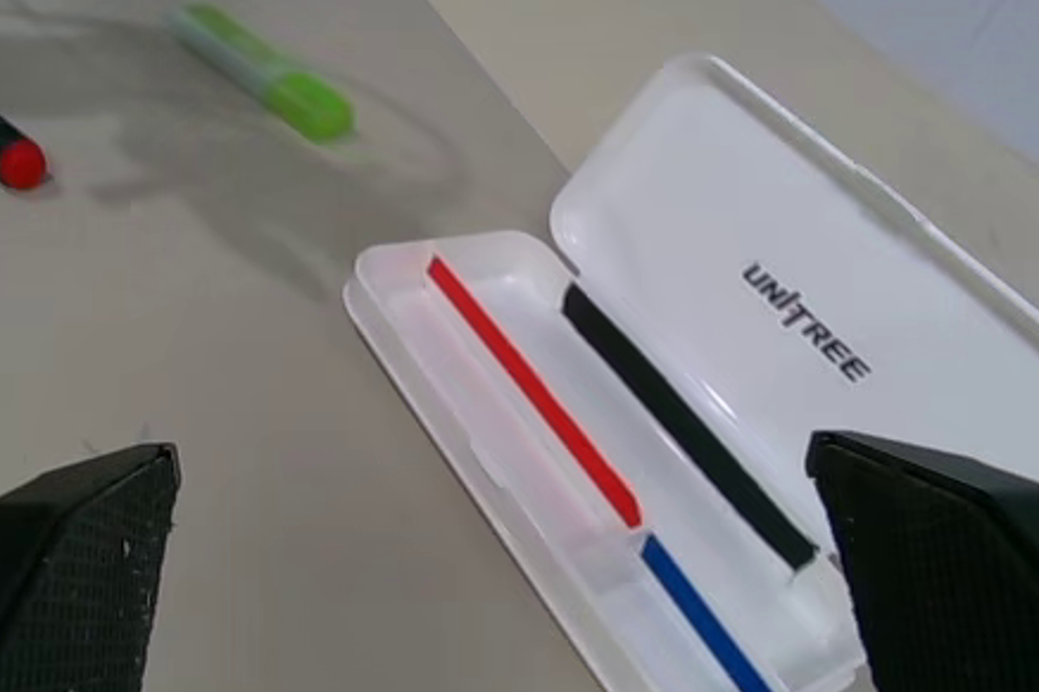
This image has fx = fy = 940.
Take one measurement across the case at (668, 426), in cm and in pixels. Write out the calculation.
Physical size ≈ 16.2 cm
Opposite edges: (504, 539), (945, 236)
Size in pixels = √((945 - 504)² + (539 - 236)²) = 535 px
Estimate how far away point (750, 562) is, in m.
0.307
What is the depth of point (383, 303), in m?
0.347
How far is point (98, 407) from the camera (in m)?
0.279
